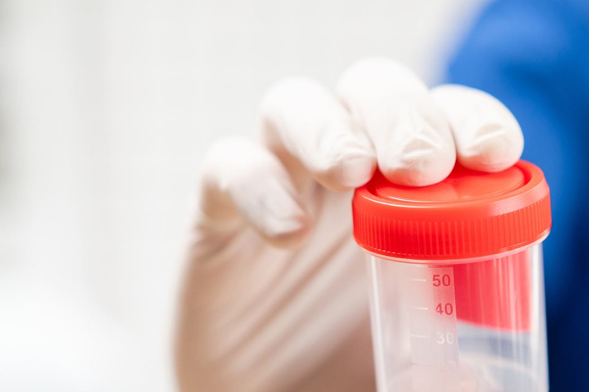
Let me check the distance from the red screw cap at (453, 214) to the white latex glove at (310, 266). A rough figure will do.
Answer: 10 cm
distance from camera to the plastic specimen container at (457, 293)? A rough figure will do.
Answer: 29 cm
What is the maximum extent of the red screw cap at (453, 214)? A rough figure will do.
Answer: 5 cm
